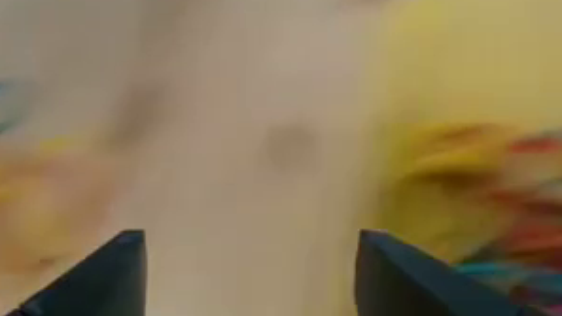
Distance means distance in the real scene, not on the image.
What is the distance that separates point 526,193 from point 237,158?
11.0cm

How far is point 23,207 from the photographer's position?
0.821ft

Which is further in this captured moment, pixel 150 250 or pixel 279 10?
pixel 279 10

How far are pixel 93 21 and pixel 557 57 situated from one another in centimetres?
20.3

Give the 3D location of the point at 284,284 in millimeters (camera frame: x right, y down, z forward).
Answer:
(1, 48, 235)

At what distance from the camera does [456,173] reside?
0.802 ft

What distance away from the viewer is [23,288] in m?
0.24

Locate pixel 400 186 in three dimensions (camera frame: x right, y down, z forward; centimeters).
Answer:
(4.5, 1.1, 24.6)

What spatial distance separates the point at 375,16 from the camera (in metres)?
0.28

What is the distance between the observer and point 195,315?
0.760 feet

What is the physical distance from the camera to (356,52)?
273mm

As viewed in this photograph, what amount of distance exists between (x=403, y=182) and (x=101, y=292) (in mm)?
183

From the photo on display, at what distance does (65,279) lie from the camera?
8.2 cm

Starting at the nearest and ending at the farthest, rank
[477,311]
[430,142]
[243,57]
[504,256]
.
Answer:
[477,311] → [504,256] → [430,142] → [243,57]

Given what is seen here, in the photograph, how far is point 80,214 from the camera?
24.8 centimetres

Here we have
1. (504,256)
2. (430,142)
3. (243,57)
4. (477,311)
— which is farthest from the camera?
(243,57)

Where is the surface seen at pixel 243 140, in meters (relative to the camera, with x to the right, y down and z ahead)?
(-0.016, -0.007, 0.259)

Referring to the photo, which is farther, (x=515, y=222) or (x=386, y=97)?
(x=386, y=97)

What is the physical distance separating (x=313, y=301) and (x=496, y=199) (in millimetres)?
77

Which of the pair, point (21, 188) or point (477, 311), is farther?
point (21, 188)

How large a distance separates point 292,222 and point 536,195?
8.9 cm

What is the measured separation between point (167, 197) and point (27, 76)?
93mm

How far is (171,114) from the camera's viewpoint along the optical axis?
0.870ft
